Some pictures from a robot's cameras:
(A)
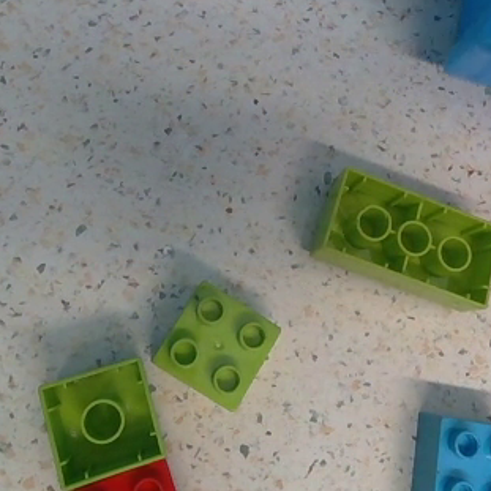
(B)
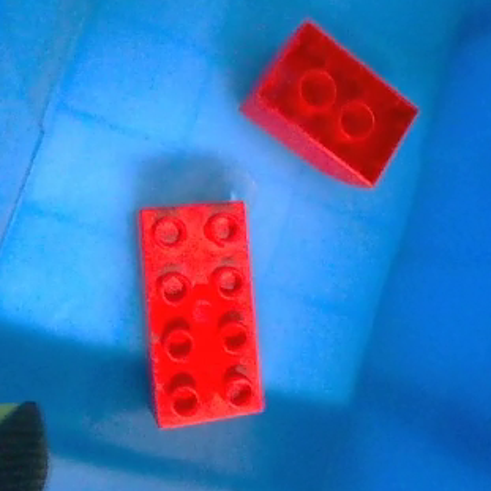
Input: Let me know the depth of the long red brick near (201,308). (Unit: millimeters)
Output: roughly 183 millimetres
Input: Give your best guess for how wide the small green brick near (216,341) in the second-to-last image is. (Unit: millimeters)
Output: roughly 31 millimetres
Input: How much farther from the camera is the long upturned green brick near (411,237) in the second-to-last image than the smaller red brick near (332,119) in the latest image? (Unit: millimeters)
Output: 34 millimetres
